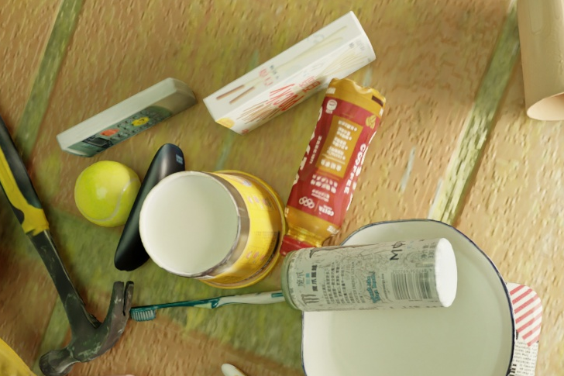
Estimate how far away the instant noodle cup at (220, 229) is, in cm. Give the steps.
Endpoints: (138, 227), (285, 227)
True size: about 13.8 cm
Size in the image = 285 - 138 = 147 px
Focal length: about 710 px
Distance from the camera = focal length * true size / size in the image = 710 * 13.8 / 147 = 66.7 cm
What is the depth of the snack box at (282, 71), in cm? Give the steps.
Endpoints: (213, 119), (366, 33)
True size: about 16.5 cm
Size in the image = sqrt((366 - 213)^2 + (119 - 33)^2) = 176 px
Distance from the camera = focal length * true size / size in the image = 710 * 16.5 / 176 = 66.6 cm
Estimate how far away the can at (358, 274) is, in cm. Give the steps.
Endpoints: (281, 282), (457, 271)
True size: about 15.2 cm
Size in the image = sqrt((457 - 281)^2 + (282 - 271)^2) = 176 px
Distance from the camera = focal length * true size / size in the image = 710 * 15.2 / 176 = 61.3 cm
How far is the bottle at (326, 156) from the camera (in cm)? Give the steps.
Endpoints: (347, 78), (284, 255)
True size: about 17.9 cm
Size in the image = sqrt((347 - 284)^2 + (255 - 78)^2) = 188 px
Distance from the camera = focal length * true size / size in the image = 710 * 17.9 / 188 = 67.6 cm
